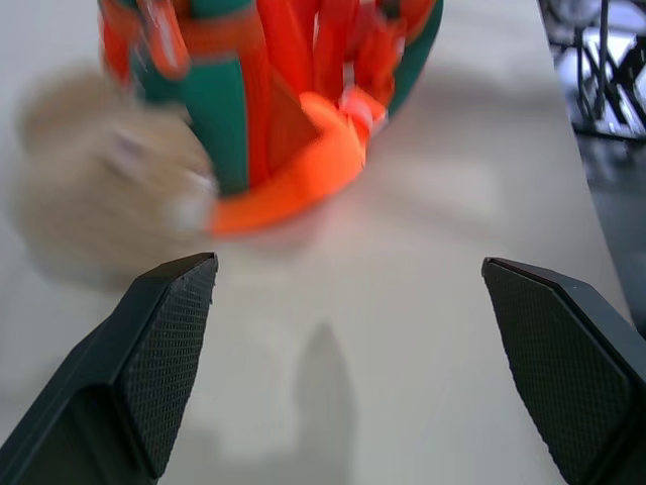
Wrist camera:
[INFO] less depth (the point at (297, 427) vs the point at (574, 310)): the point at (574, 310)
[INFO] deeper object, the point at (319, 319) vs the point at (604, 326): the point at (319, 319)
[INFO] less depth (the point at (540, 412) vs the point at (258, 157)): the point at (540, 412)
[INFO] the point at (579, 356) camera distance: 2.6 inches
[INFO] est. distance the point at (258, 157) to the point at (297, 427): 5.0 inches
